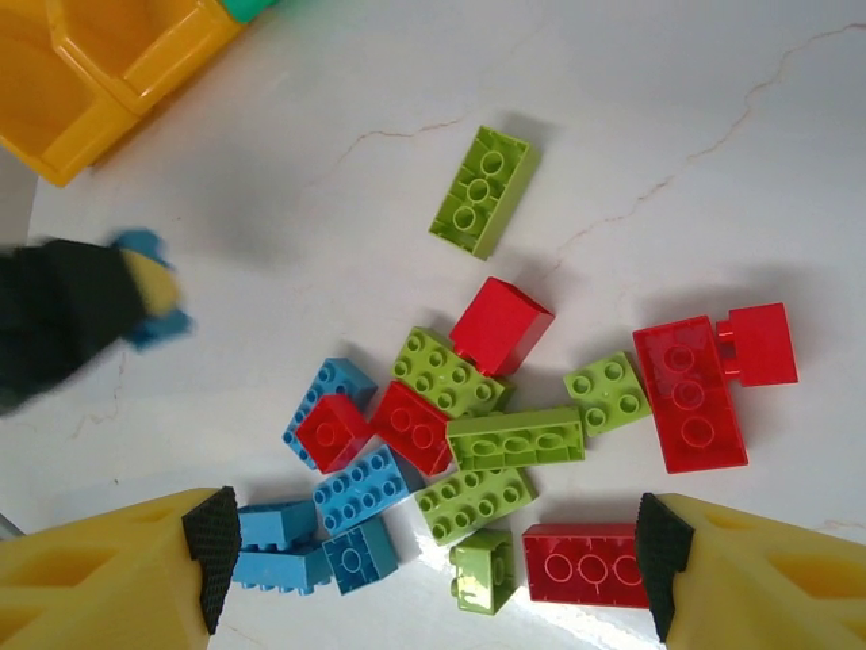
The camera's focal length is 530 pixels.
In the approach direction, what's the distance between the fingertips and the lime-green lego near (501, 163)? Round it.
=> 23 cm
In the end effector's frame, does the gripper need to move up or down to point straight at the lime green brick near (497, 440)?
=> Down
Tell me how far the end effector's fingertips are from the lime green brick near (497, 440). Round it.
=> 17 cm
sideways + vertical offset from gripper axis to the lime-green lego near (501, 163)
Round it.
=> Right by 3 cm, up by 2 cm
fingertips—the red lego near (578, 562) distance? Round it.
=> 18 cm
